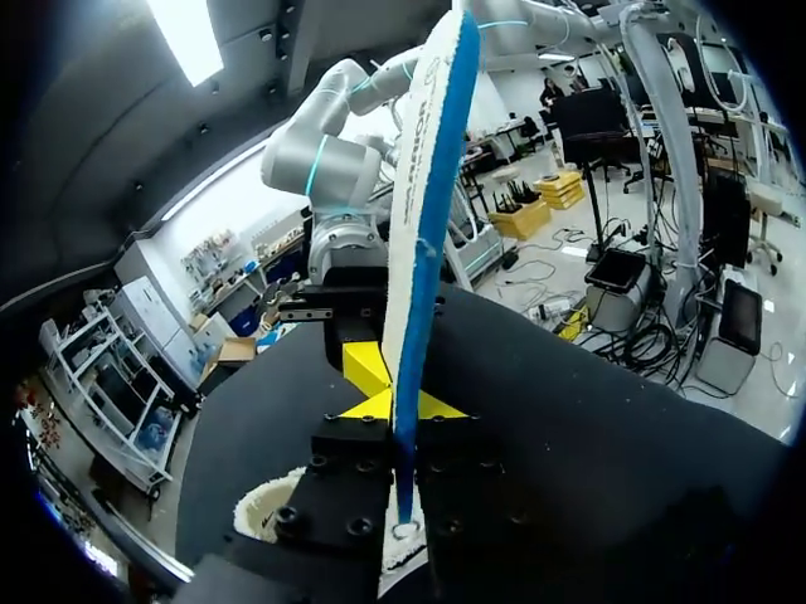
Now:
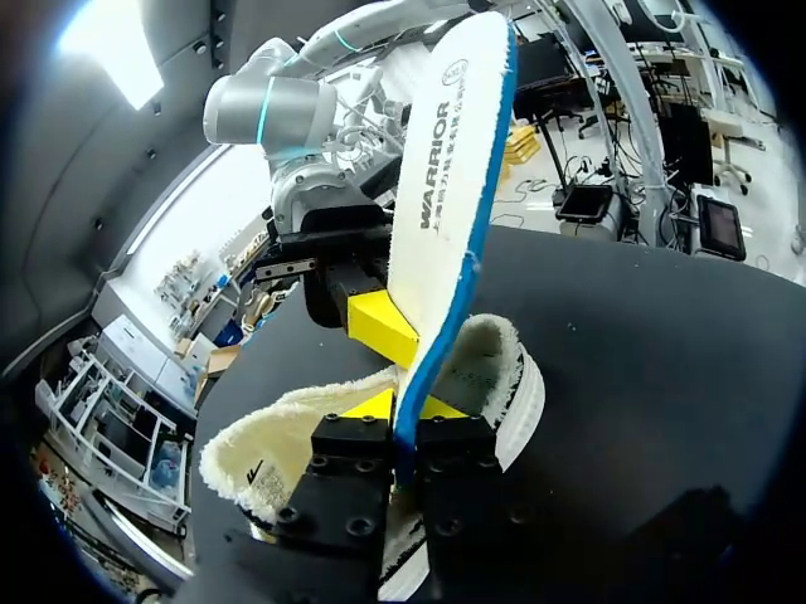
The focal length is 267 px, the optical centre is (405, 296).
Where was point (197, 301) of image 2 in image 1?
[221, 280]
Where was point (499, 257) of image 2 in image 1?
[508, 354]
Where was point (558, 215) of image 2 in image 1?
[587, 278]
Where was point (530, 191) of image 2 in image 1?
[567, 241]
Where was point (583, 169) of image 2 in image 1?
[621, 232]
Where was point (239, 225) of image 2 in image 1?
[277, 216]
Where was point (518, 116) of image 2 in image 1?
[567, 159]
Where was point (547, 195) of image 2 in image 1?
[582, 248]
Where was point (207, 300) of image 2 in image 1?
[231, 281]
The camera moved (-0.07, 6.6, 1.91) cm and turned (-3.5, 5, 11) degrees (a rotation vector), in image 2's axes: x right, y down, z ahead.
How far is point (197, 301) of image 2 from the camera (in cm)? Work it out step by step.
Same point in image 1: (221, 280)
Lens distortion: too large to triangulate
Depth ≈ 361.4 cm
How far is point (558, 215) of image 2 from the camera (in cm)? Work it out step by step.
Same point in image 1: (587, 278)
Lens distortion: too large to triangulate
Depth ≈ 85.0 cm
